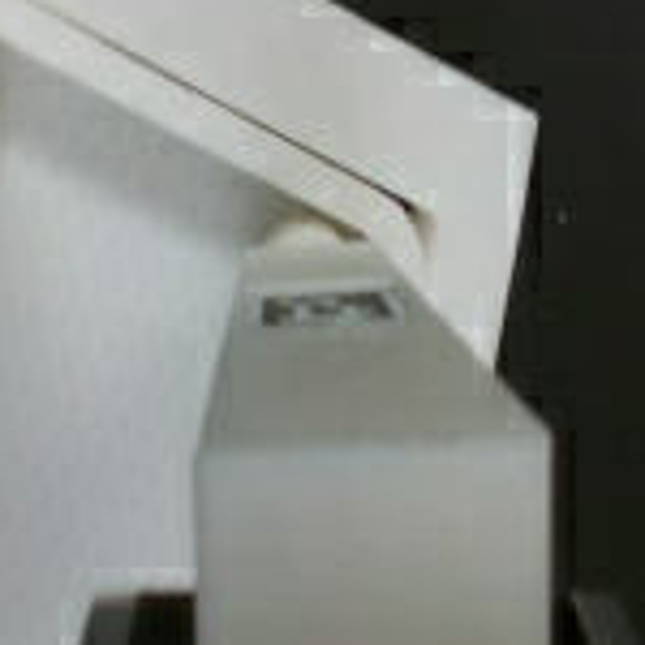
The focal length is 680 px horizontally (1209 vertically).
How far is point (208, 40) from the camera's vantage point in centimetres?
16.0

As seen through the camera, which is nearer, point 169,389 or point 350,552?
point 350,552

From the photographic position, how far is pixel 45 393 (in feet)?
0.629

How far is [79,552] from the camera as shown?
0.645 feet

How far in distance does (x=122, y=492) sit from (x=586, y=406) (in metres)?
0.139

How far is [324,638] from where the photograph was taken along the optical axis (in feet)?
0.213

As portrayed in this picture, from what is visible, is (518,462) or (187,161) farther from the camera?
(187,161)

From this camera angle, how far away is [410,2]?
0.192 metres

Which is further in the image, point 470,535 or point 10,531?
point 10,531

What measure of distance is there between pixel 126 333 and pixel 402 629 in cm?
14.2

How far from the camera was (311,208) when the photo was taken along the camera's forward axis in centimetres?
17.3

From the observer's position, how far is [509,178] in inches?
6.70

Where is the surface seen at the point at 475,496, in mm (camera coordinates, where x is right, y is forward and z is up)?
(14, 65, -9)

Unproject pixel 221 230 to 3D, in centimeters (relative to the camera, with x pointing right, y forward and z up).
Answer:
(-2.9, 19.2, 1.5)

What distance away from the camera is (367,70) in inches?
6.47

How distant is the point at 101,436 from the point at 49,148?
48 mm

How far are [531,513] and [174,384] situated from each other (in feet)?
0.471

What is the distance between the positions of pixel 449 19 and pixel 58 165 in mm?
112

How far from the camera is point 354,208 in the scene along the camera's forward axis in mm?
166

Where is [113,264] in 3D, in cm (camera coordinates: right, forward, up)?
(-5.9, 19.0, 0.9)
